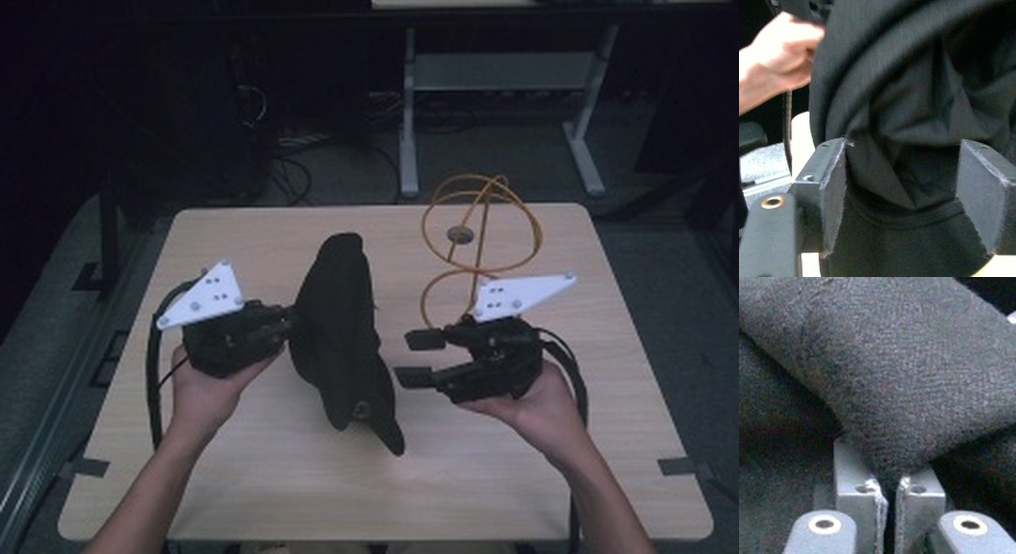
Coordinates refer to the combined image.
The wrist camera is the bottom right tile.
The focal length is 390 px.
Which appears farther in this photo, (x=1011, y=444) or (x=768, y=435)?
(x=768, y=435)

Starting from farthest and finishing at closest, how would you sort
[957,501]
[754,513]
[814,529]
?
[754,513] > [957,501] > [814,529]

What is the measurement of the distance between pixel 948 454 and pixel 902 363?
0.025 metres

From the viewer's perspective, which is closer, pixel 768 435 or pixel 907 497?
pixel 907 497

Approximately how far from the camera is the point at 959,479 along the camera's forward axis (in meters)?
0.101

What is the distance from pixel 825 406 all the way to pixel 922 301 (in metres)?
0.037

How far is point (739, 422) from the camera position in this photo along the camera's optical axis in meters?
0.111

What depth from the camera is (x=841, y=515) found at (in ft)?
0.241

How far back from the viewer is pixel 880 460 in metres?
0.086

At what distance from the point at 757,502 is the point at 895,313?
7.5 cm

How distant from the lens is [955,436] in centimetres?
8.3

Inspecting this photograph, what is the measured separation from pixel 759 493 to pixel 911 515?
0.208ft

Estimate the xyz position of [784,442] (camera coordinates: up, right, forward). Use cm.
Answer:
(-0.8, -2.9, 11.9)

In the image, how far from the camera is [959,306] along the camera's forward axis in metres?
0.098

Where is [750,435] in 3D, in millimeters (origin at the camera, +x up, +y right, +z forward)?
(-6, -39, 116)

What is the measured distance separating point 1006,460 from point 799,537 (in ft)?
0.159

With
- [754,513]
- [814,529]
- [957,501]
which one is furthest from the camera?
[754,513]

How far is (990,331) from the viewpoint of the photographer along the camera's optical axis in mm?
96

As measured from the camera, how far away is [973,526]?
75mm

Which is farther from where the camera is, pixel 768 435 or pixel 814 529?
pixel 768 435

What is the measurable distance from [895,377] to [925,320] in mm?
17

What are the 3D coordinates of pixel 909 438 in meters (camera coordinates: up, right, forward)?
(-0.005, 0.007, 0.083)

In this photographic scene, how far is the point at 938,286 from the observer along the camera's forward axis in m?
0.100
